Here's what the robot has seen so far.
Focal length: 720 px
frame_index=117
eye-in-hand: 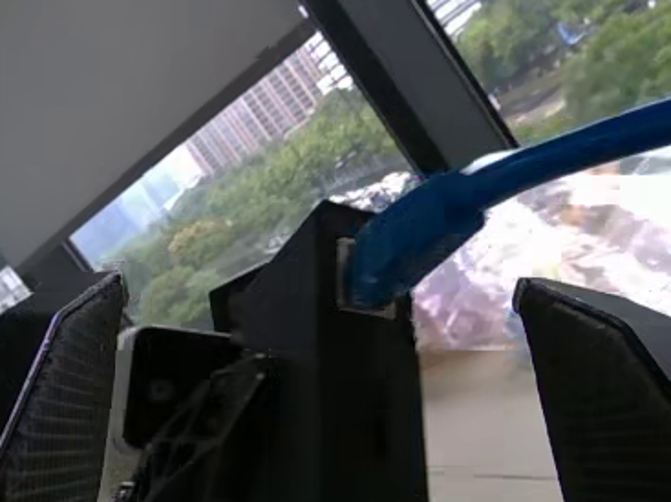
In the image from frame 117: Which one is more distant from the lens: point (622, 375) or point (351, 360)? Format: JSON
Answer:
{"result": "point (351, 360)"}
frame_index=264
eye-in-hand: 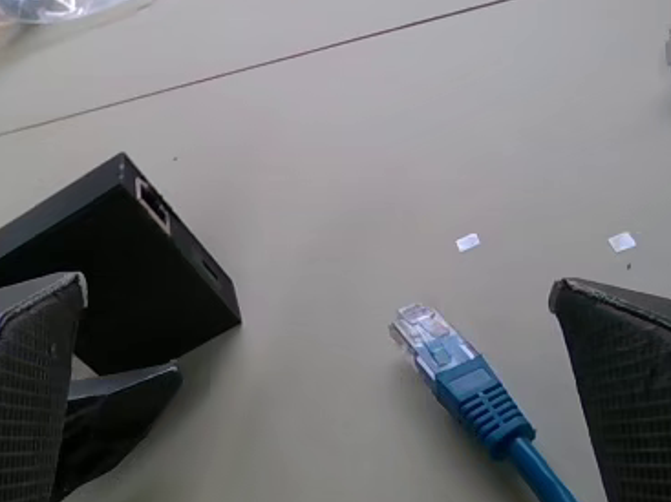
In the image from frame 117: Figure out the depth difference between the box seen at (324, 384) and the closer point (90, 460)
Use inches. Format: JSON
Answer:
{"result_in": 2.0}
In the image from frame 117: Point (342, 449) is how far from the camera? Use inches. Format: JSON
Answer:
{"result_in": 5.3}
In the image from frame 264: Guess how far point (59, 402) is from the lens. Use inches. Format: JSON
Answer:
{"result_in": 3.3}
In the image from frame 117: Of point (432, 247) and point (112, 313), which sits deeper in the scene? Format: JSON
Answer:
{"result": "point (432, 247)"}
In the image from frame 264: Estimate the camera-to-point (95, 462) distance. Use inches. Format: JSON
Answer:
{"result_in": 7.2}
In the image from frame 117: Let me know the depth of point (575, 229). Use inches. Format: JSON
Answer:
{"result_in": 22.9}
